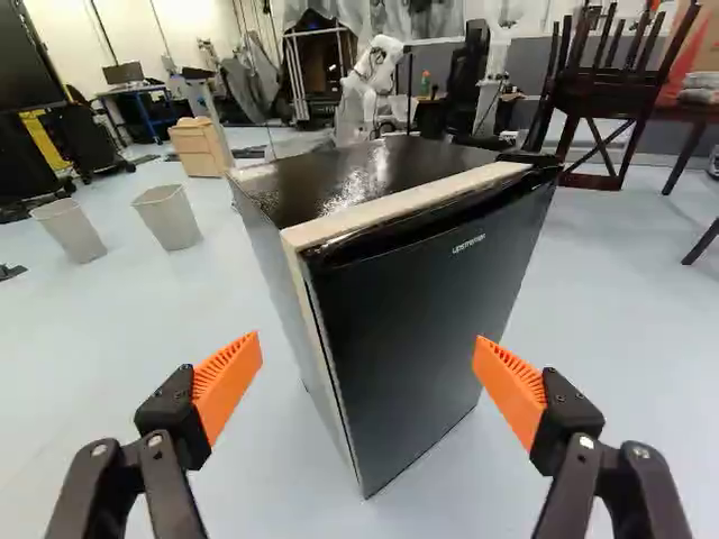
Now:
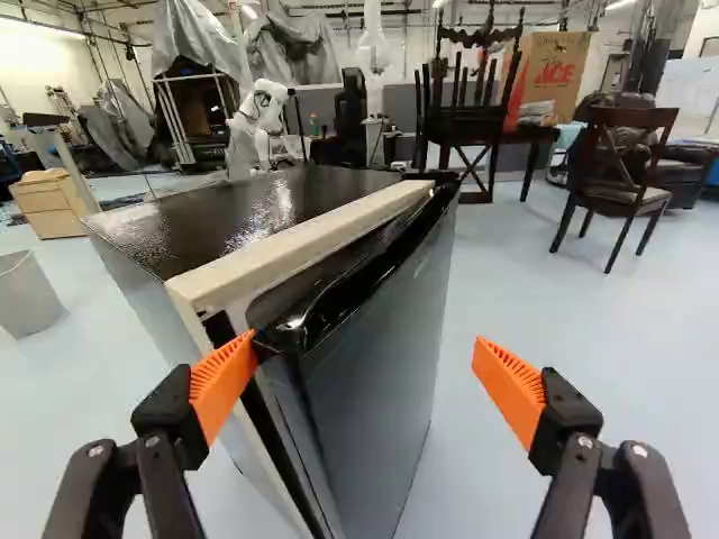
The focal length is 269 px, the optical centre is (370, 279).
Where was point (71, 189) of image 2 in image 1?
[212, 136]
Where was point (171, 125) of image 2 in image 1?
[293, 81]
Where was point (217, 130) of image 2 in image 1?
[332, 87]
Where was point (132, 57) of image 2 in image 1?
[267, 11]
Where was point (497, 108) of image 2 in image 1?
[654, 74]
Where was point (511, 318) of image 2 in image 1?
[603, 329]
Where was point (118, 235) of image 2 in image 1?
[249, 187]
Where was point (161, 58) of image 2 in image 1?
[292, 12]
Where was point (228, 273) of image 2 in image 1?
[323, 231]
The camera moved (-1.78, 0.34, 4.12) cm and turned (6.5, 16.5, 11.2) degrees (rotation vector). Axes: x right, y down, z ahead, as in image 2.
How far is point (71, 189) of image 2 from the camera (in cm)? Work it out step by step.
Same point in image 1: (212, 136)
Lens distortion: too large to triangulate
Depth ≈ 237.6 cm
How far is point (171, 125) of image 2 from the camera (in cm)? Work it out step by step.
Same point in image 1: (293, 81)
Lens distortion: small
With the camera's turn undone = (293, 81) rotated by (-6.5, -16.5, -11.2) degrees = (170, 126)
Shift in x = 170 − 171 = -1 px, too small to triangulate
Depth ≈ 436.7 cm
